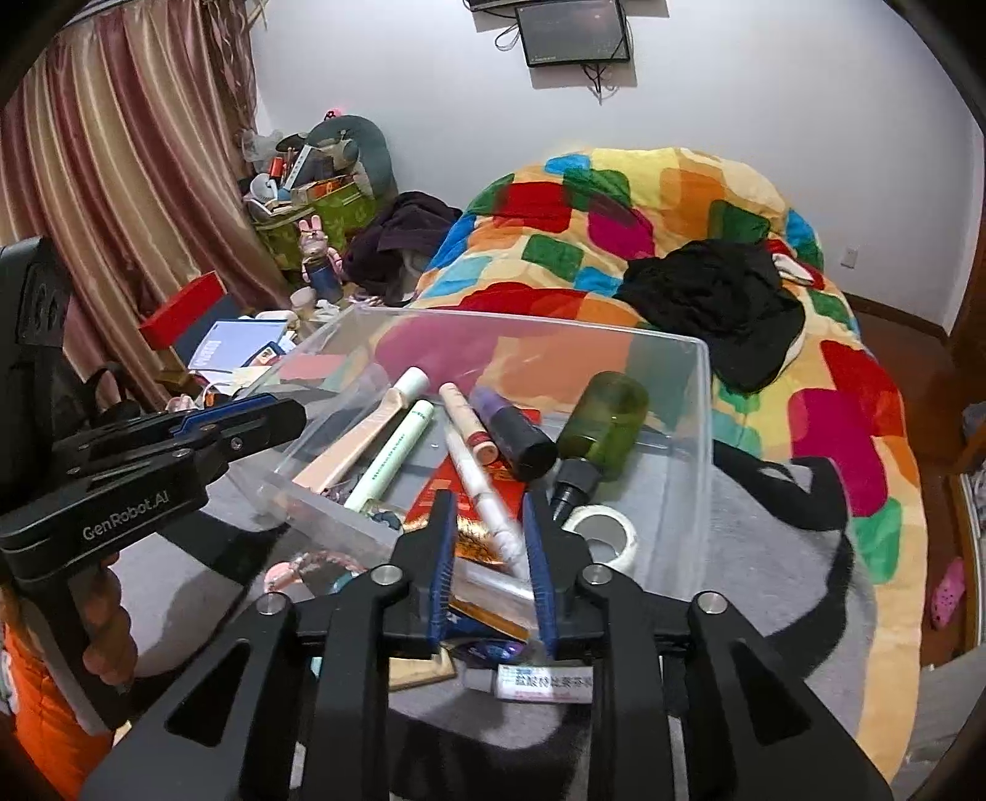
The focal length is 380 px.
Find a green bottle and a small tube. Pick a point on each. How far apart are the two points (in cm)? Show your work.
Green bottle: at (601, 432), depth ≈ 19.3 cm
Small tube: at (463, 418), depth ≈ 24.7 cm
Difference in the image plane ≈ 7.5 cm
Depth difference = 24.7 − 19.3 = 5.4 cm
Straight-line distance = √(difference in the image plane² + depth difference²) = √(7.5² + 5.4²) = 9.2 cm
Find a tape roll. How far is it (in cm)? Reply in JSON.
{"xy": [601, 524], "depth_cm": 16.8}
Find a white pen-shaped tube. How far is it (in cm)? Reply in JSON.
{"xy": [505, 532], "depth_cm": 16.5}
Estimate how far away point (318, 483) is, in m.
0.231
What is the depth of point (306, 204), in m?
1.360
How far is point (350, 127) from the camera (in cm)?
135.0
